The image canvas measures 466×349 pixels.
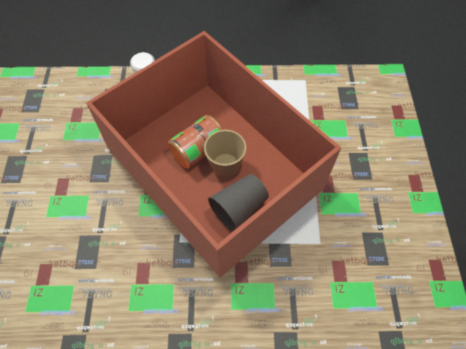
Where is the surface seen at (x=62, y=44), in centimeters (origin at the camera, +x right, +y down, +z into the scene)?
(-92.2, -70.2, 228.5)

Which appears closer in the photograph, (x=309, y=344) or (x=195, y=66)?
(x=309, y=344)

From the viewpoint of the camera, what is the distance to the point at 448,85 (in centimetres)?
215.3

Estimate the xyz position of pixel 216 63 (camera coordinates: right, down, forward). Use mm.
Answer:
(-37, -250, 954)

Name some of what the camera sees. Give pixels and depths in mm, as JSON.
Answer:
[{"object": "can", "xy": [193, 141], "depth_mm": 899}]

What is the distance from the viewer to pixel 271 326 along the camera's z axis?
2.593 ft

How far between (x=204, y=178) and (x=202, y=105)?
20.5cm

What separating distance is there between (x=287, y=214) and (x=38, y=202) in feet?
1.750

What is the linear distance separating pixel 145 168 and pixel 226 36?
68.15 inches

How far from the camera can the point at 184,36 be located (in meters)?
2.315

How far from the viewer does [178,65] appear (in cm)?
93.4

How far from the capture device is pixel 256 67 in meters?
1.098

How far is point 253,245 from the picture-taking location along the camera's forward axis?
2.734 ft

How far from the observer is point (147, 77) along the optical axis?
890 mm

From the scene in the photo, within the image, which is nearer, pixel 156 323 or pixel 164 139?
pixel 156 323

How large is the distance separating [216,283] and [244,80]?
0.425 metres

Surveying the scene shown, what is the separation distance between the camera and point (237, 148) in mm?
930

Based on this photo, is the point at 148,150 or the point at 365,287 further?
the point at 148,150
